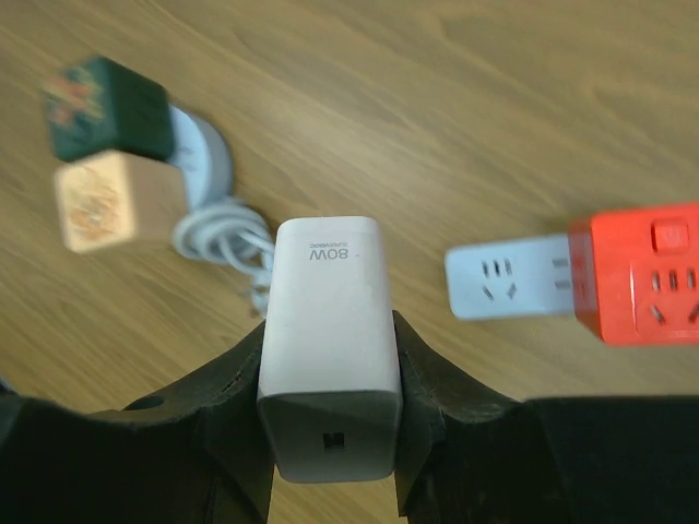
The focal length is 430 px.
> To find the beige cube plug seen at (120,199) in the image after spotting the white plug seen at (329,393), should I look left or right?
left
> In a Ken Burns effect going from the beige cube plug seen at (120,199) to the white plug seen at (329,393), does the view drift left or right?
right
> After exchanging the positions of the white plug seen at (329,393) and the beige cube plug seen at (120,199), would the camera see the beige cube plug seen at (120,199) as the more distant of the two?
no
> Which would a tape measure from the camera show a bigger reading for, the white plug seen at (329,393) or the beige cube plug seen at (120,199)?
the beige cube plug
